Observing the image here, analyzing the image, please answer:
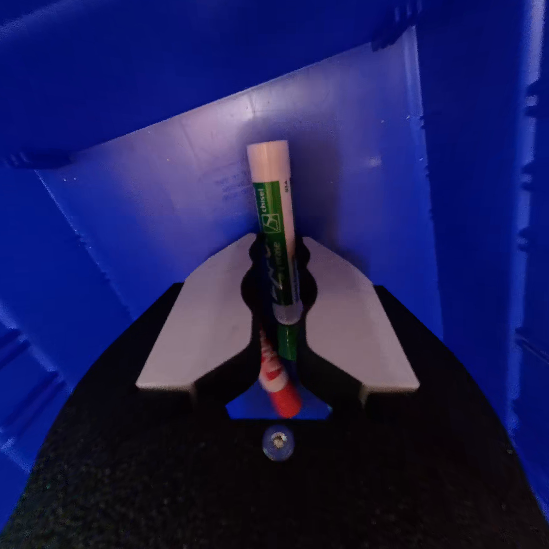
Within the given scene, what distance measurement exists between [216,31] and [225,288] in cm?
7.2

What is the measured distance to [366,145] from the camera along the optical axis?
4.90 inches

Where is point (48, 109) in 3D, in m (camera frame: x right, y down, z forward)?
(-0.069, -0.051, 0.080)

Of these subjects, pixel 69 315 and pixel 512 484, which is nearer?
pixel 512 484

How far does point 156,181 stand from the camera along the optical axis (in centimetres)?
13.1

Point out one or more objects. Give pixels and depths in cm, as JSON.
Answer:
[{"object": "green marker", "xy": [274, 218], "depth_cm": 12.0}, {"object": "red marker", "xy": [278, 382], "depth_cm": 17.1}]

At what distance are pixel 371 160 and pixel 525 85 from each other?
2.36 inches

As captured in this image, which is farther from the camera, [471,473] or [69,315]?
[69,315]

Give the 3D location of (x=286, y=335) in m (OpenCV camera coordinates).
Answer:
(0.007, 0.035, 0.154)

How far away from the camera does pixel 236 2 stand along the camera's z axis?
5.7cm

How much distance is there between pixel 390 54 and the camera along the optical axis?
0.352 ft

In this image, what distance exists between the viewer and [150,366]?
68 millimetres

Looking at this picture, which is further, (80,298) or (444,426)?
(80,298)

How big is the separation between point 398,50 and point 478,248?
0.305 ft

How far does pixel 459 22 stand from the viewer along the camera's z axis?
8.5 cm

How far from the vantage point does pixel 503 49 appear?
0.075 meters

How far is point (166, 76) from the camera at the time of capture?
0.080 meters

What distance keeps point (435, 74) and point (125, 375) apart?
152 mm
